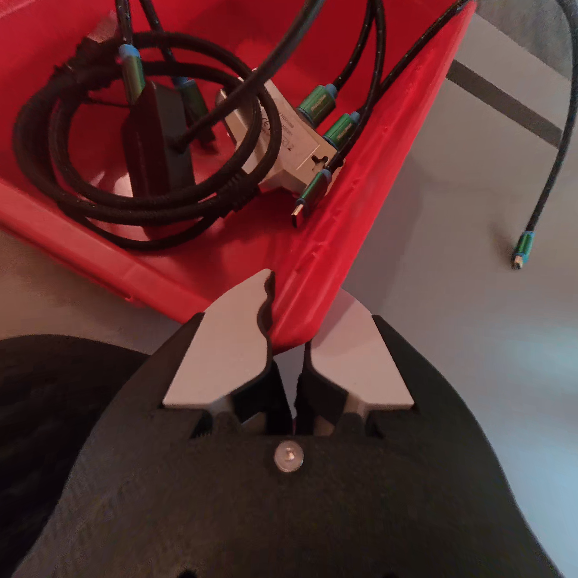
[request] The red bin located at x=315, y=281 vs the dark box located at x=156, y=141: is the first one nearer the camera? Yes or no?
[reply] Yes.
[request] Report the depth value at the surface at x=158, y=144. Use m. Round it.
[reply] 0.13 metres.
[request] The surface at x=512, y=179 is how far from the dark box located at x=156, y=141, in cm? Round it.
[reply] 39 centimetres.
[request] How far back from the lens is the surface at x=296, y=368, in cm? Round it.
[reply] 17 centimetres.
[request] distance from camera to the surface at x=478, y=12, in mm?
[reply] 1963 millimetres.
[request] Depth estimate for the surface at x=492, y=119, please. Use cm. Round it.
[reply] 32 centimetres.
